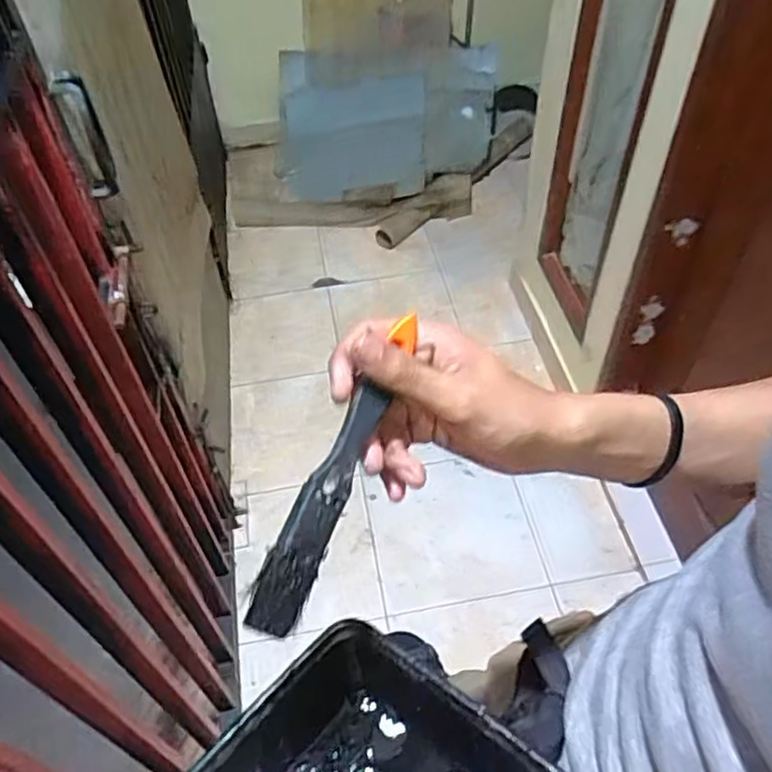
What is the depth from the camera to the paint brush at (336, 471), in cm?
34.7
